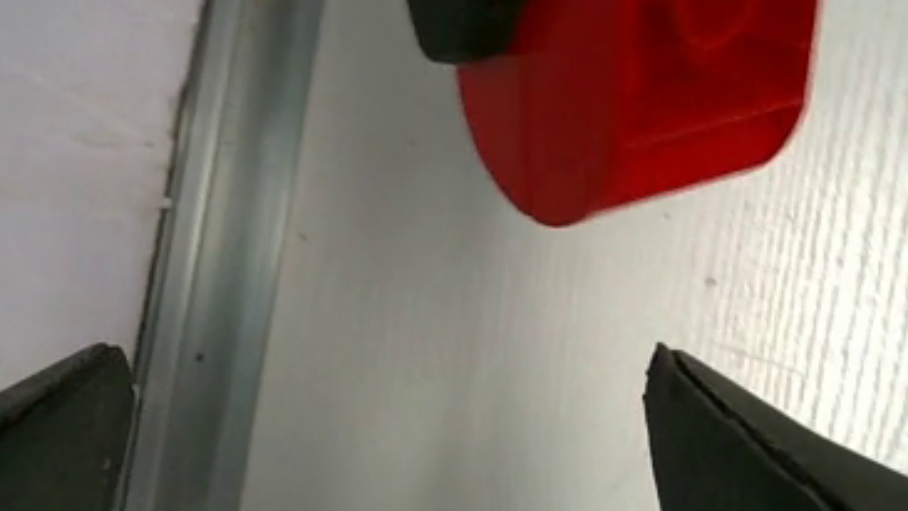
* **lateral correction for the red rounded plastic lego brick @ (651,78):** Right.
